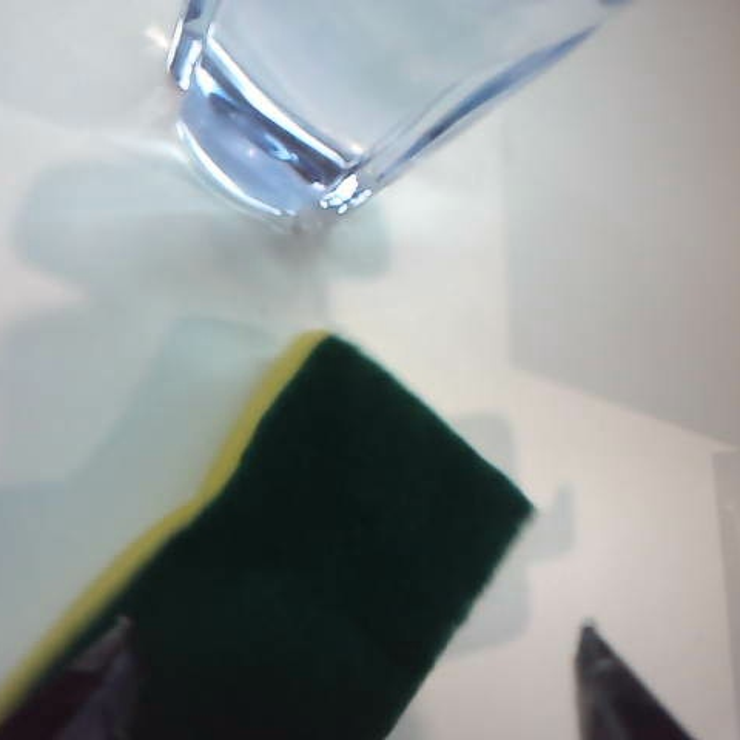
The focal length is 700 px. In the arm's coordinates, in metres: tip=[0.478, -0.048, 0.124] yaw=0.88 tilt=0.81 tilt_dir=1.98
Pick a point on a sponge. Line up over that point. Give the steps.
Sponge: pixel (319, 540)
Spot straight below the gripper: (236, 588)
Offset right in the image ~ 0.020 m
Offset up in the image ~ 0.011 m
Image right, in the arm's axes = (cos(yaw), sin(yaw)) = (cos(0.88), sin(0.88)) = (0.637, 0.771)
Image up, in the arm's axes = (-sin(yaw), cos(yaw)) = (-0.771, 0.637)
Move = offset right * image right + offset up * image up = 0.020 * (0.637, 0.771) + 0.011 * (-0.771, 0.637) = (0.004, 0.022) m
Target = tip + move = (0.478, -0.048) + (0.004, 0.022) = (0.482, -0.026) m
Length of the move = sqrt(0.004**2 + 0.022**2) = 0.022 m
Lined up to begin with (within 0.02 m)? 0.022 >= 0.02, so no
